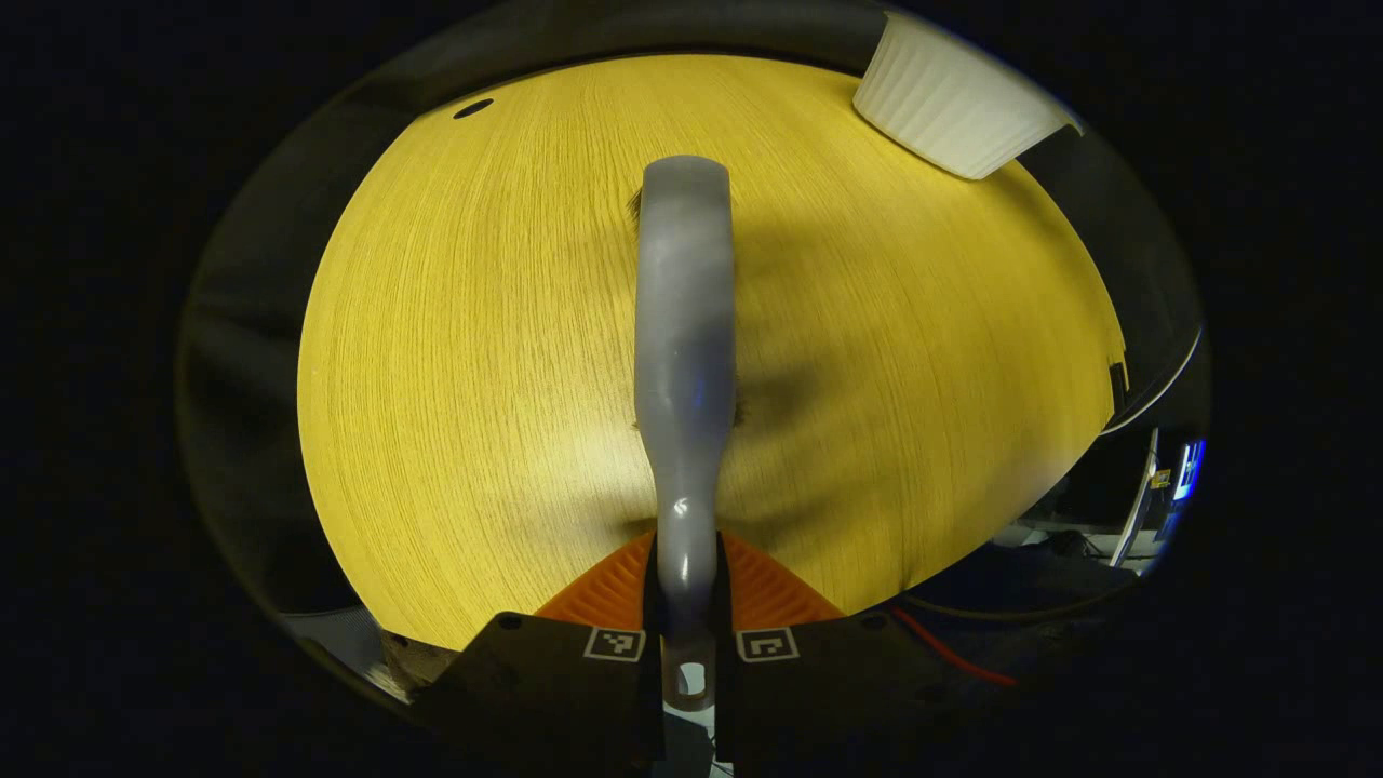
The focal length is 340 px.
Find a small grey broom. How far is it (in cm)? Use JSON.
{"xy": [683, 346], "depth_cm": 10.9}
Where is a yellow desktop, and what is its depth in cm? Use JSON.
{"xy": [465, 357], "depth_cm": 14.9}
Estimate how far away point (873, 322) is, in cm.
17.2
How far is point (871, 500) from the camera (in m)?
0.162
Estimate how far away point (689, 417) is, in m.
0.110
